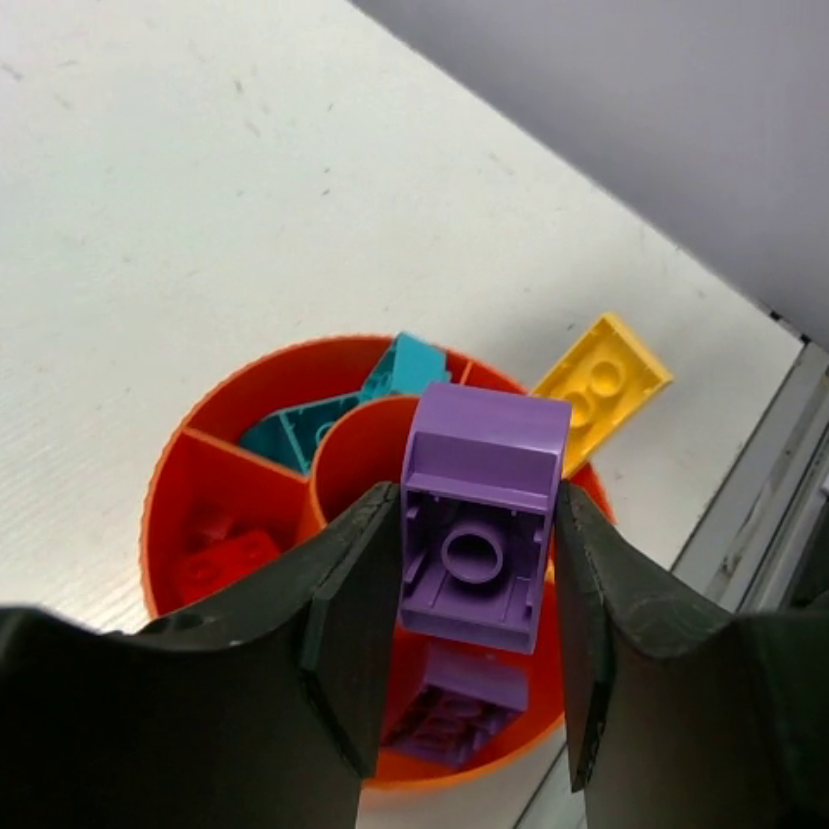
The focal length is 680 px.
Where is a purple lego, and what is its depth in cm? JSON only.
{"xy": [484, 453], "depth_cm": 13.7}
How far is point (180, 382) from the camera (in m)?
0.32
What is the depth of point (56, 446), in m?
0.28
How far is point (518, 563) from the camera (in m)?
0.15
